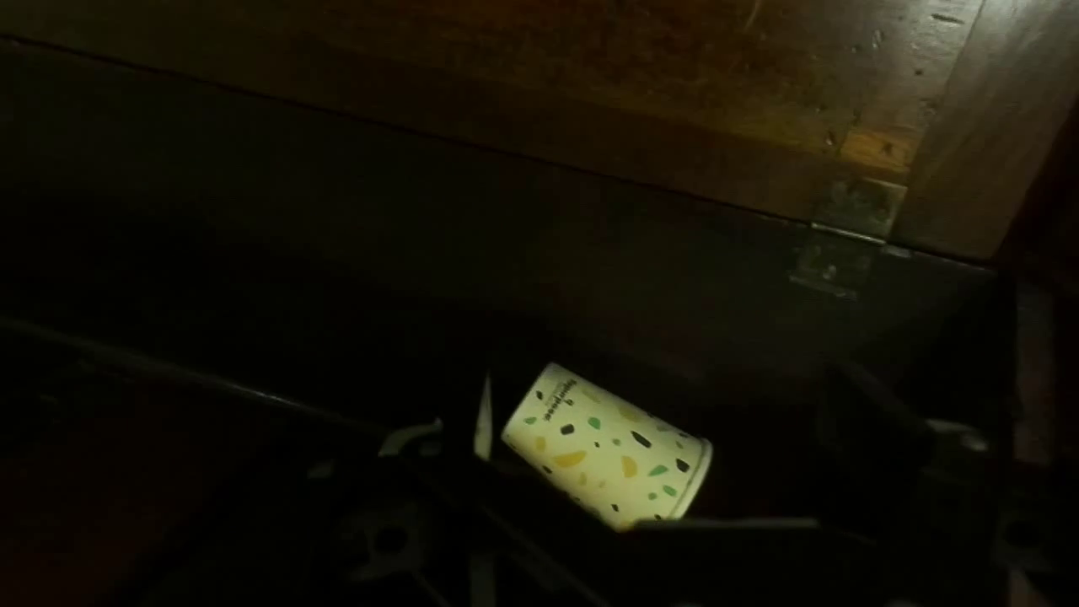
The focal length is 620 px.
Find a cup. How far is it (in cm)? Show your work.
Position in the image: (608, 450)
Edges: (514, 409), (693, 500)
Span in pixels = √((693 − 514)² + (500 − 409)²) = 201 px
Real span ≈ 11.2 cm
Distance = focal length × real span ÷ span in pixels = 620 × 11.2 ÷ 201 = 34.5 cm
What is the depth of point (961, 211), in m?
0.337
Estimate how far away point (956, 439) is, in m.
0.119
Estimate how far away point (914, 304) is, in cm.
36.0
